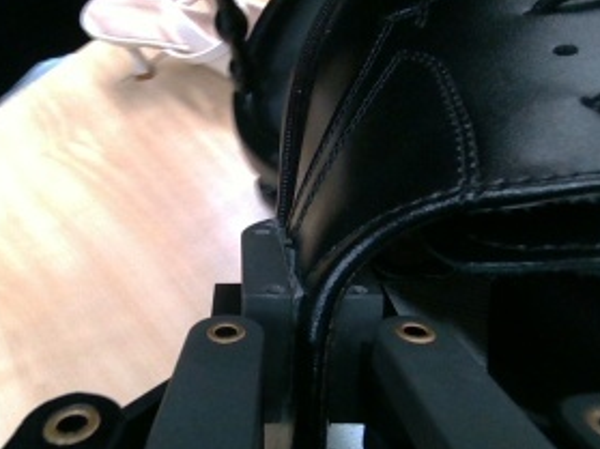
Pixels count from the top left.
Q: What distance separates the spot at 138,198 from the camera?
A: Approx. 35.2 centimetres.
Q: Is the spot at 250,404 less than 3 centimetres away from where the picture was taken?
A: No.
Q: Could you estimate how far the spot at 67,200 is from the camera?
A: Approx. 35.8 centimetres.
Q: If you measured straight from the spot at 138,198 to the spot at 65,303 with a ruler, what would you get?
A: Approx. 9.4 centimetres.
